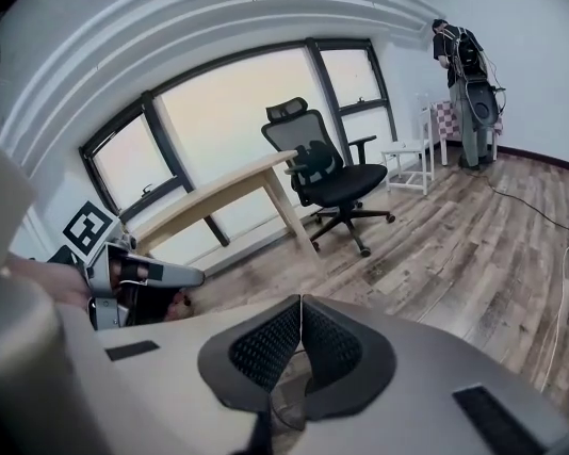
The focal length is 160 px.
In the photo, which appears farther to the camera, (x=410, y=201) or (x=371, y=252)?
(x=410, y=201)

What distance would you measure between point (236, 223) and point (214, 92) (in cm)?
130.4

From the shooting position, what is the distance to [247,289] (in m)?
1.144

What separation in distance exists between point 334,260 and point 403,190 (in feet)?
3.463

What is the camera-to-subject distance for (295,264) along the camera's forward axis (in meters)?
1.152

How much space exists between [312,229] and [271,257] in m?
0.443

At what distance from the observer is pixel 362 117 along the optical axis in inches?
61.44

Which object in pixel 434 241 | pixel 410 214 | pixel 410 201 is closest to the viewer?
pixel 434 241

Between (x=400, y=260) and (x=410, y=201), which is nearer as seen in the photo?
(x=400, y=260)

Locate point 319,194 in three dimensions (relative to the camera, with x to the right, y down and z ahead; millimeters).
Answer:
(185, -179, 843)

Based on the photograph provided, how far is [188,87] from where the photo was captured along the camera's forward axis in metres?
1.075

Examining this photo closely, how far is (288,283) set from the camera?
1.030 meters

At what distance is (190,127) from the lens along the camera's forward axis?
1231 millimetres

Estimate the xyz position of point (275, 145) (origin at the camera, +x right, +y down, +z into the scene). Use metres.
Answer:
(-0.077, -0.608, 1.120)

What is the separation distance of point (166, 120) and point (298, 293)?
1794 mm

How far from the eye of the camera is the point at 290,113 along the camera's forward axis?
3.701 ft

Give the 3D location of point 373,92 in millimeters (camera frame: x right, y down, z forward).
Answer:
(1073, -1708, 1454)

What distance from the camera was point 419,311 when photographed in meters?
0.527

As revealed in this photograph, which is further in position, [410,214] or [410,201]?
[410,201]

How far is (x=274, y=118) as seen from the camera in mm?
1104

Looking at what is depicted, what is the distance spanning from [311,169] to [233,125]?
860mm

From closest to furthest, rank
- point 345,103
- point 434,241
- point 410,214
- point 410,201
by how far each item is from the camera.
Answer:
point 434,241, point 410,214, point 410,201, point 345,103

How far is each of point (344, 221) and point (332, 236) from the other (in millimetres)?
176
